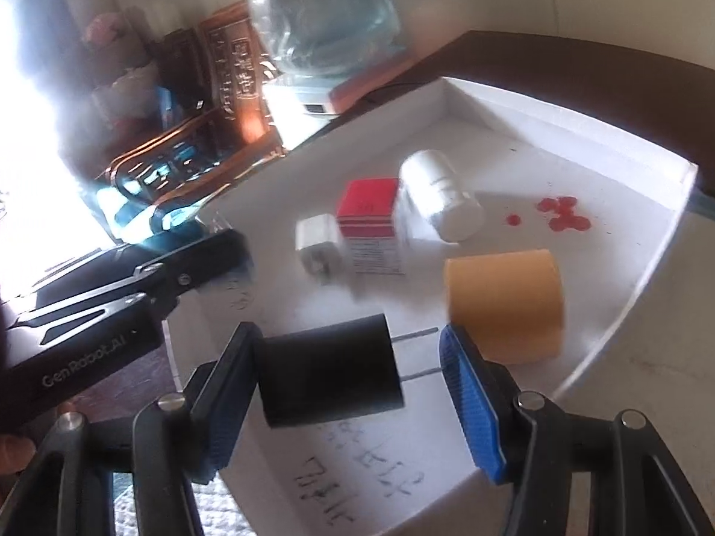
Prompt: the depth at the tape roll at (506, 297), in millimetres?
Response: About 135 millimetres.

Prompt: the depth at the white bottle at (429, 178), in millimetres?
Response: About 223 millimetres.

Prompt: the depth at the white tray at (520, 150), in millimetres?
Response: About 279 millimetres.

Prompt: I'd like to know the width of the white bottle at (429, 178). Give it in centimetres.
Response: About 3.1 centimetres.

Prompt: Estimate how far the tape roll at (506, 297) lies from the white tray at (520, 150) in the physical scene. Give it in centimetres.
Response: About 18.9 centimetres.

